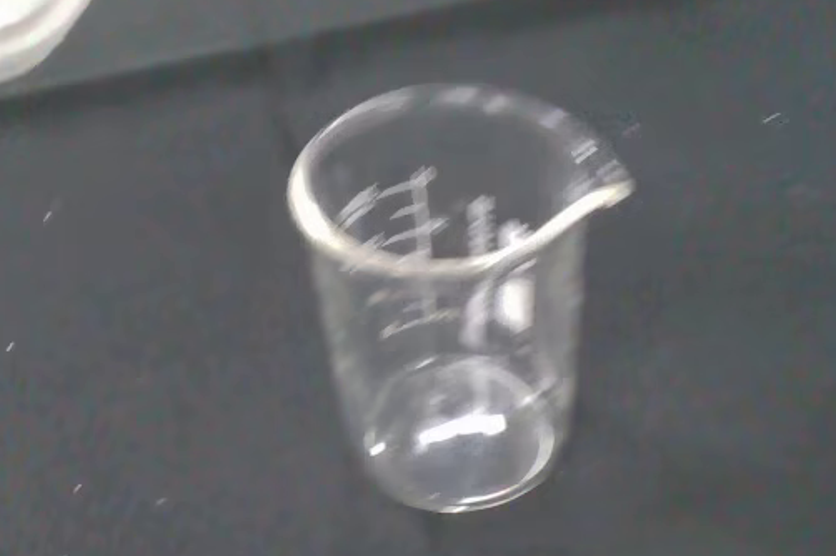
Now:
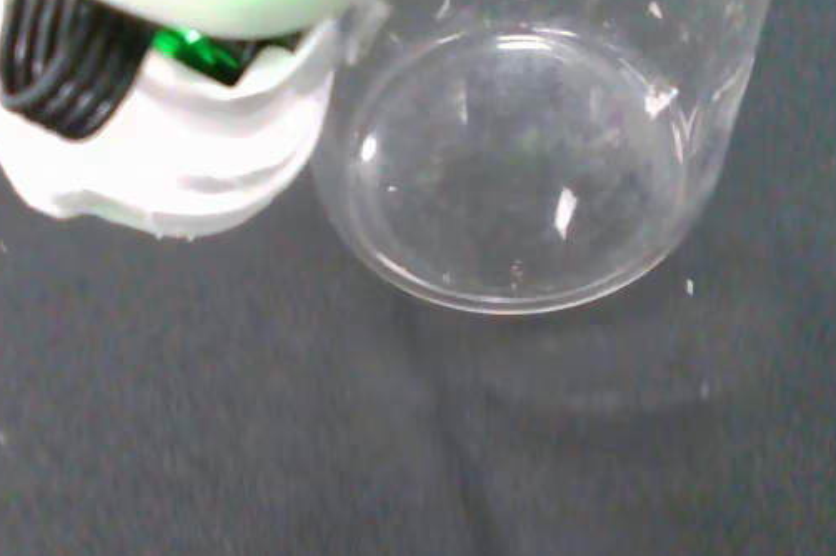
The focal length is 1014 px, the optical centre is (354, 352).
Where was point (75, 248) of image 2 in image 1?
[184, 381]
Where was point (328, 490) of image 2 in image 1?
[343, 533]
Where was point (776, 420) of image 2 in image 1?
[591, 492]
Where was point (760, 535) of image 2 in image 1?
out of view
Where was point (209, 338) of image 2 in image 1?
[270, 441]
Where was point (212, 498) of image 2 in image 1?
[278, 538]
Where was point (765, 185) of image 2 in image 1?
[603, 341]
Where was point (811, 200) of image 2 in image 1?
[629, 352]
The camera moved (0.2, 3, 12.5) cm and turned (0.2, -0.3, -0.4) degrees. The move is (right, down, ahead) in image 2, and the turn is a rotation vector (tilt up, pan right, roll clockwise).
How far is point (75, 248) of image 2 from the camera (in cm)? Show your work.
In image 1: (184, 381)
Lens distortion: small
Without the rotation = (184, 381) rotated by (-0.2, 0.3, 0.4) degrees = (189, 383)
Disparity in y = 383 - 248 = 135 px
Pixels from centre = 383 - 352 = 31 px
Depth = (focal length * move down - pixels from centre * move ahead) / disparity = (1014 * 3 - 31 * 12.5) / 135 = (3042 - 387.5) / 135 = 2654.5 / 135 = 19.7 cm
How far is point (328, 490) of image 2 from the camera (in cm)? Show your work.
In image 1: (343, 533)
Lens distortion: small
Without the rotation = (343, 533) rotated by (-0.2, 0.3, 0.4) degrees = (347, 537)
Disparity in y = 537 - 490 = 47 px
Pixels from centre = 537 - 352 = 185 px
Depth = (focal length * move down - pixels from centre * move ahead) / disparity = (1014 * 3 - 185 * 12.5) / 47 = (3042 - 2312.5) / 47 = 729.5 / 47 = 15.5 cm
